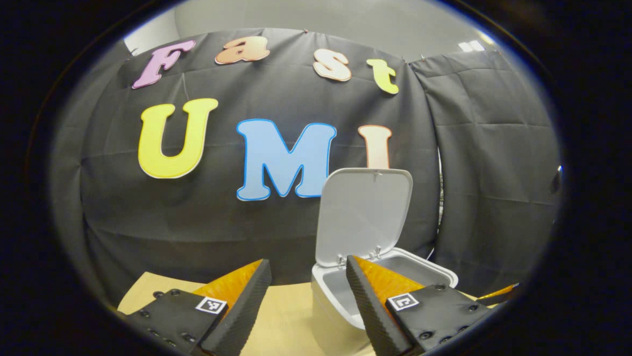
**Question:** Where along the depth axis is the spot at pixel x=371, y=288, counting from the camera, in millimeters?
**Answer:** 82 mm.

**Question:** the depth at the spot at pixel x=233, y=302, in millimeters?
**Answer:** Around 65 mm.

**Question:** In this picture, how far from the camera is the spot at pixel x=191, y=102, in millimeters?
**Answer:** Somewhere near 434 mm.

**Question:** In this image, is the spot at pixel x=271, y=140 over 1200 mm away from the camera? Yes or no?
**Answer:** no

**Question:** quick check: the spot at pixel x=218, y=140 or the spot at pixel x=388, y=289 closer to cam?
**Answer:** The spot at pixel x=388, y=289, it seems.

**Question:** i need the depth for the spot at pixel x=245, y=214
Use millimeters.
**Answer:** The spot at pixel x=245, y=214 sits about 516 mm away.

